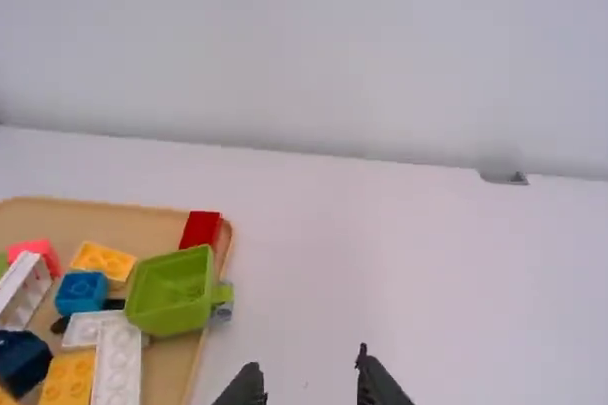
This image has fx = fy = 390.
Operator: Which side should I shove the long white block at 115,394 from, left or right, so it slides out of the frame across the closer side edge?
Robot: Right.
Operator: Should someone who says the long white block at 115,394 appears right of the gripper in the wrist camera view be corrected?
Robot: Yes.
